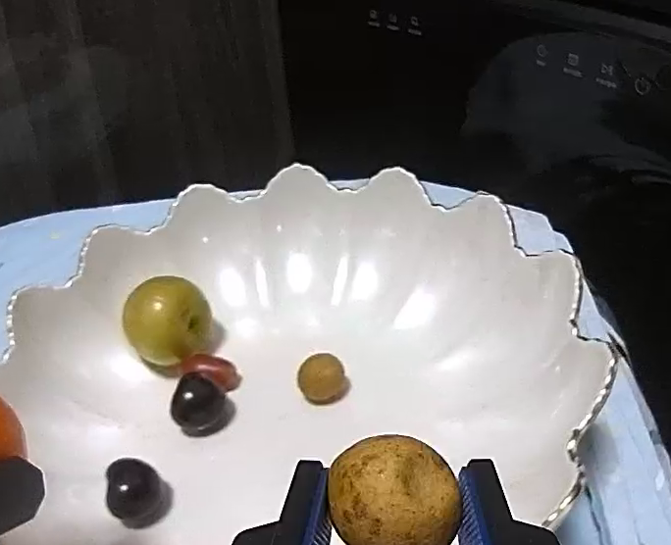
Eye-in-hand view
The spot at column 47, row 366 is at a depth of 28.9cm.
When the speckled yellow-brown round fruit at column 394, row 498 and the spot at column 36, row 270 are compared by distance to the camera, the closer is the speckled yellow-brown round fruit at column 394, row 498.
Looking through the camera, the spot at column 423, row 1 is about 47.1cm away.
